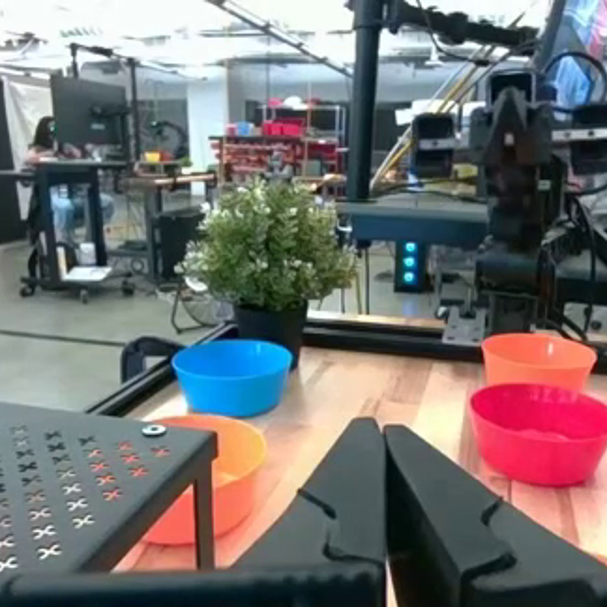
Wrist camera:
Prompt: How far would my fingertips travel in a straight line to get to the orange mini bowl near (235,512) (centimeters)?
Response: 33.5 cm

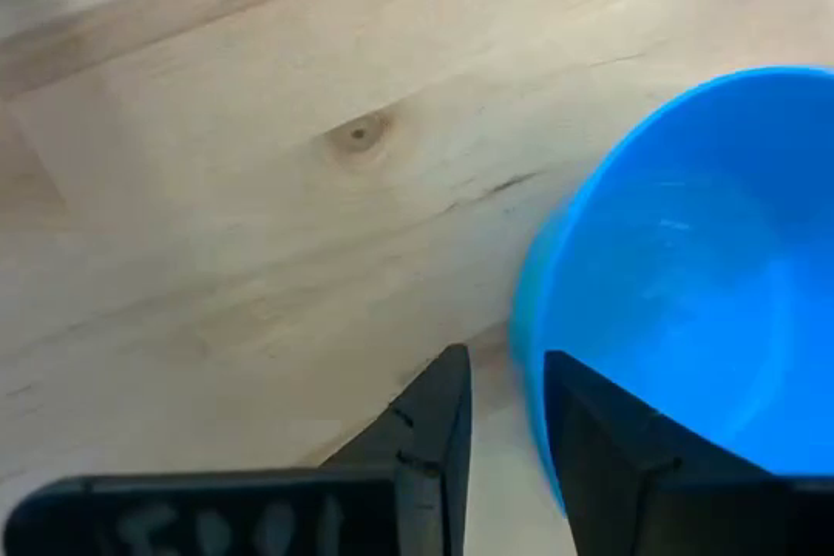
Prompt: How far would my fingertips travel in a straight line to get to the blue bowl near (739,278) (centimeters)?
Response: 8.3 cm

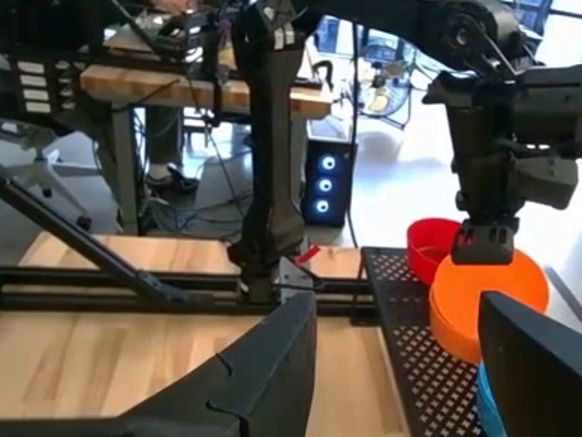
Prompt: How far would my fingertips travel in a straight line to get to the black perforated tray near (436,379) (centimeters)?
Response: 41.4 cm

